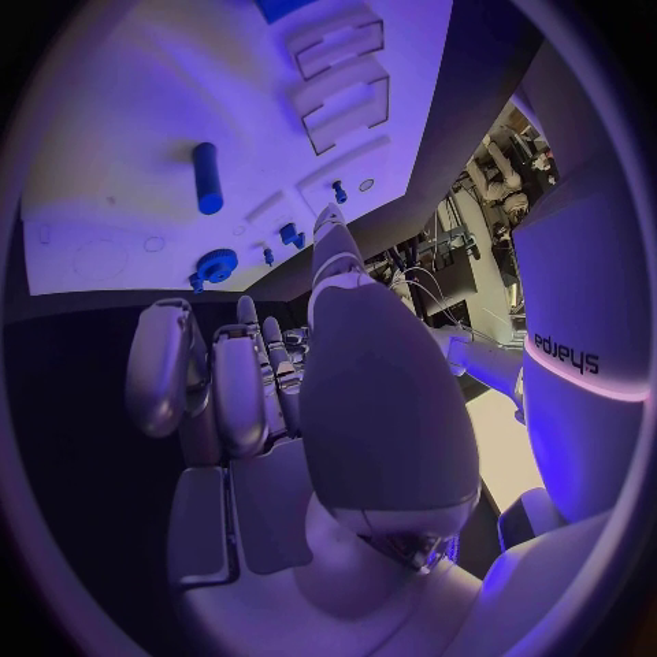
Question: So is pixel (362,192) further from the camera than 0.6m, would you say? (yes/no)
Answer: No

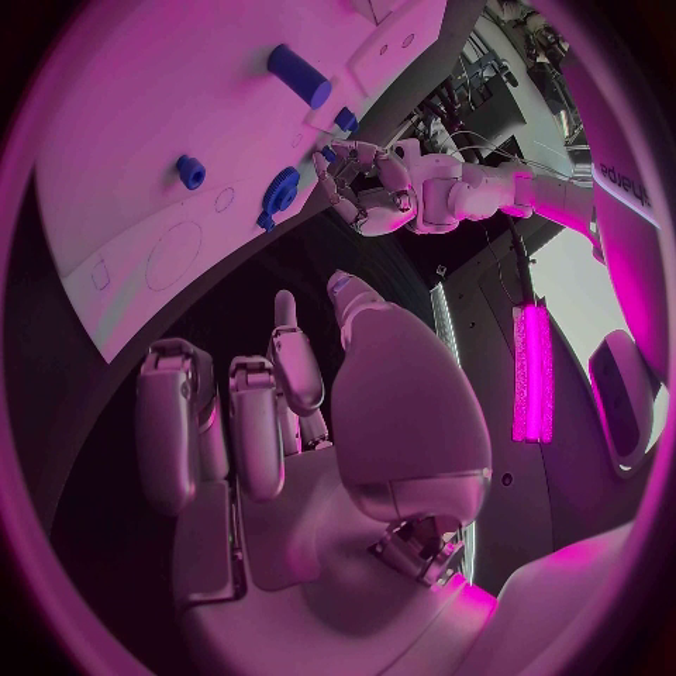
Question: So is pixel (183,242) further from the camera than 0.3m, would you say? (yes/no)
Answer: No

